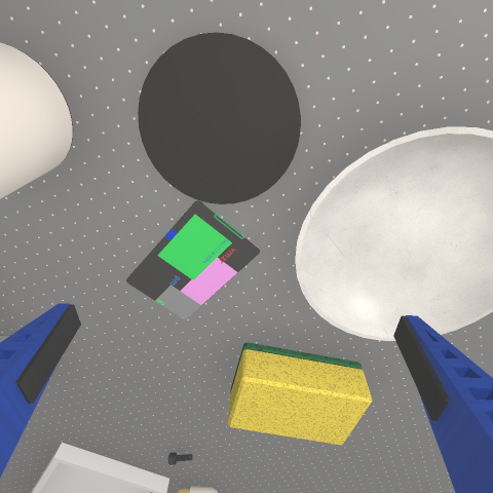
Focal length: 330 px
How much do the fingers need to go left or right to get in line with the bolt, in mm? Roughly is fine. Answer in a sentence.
The side-to-side move that centers the gripper on the bolt is 70mm to the left.
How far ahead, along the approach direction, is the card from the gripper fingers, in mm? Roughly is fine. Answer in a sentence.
Ignoring sideways offset, the card is ahead of the fingertips along the tool axis by 107mm.
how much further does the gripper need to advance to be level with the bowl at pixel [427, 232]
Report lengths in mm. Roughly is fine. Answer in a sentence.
In the pointing direction, the distance still to close between the jaws and the bowl is 103mm.
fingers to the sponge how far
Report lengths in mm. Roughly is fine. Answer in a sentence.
The sponge is located 165mm from the end effector's fingertips.
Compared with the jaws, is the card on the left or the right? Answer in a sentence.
For alignment with the card, the direction of travel is left.
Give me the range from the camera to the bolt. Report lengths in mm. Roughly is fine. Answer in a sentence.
Along the camera's viewing axis, the bolt is 346mm out.
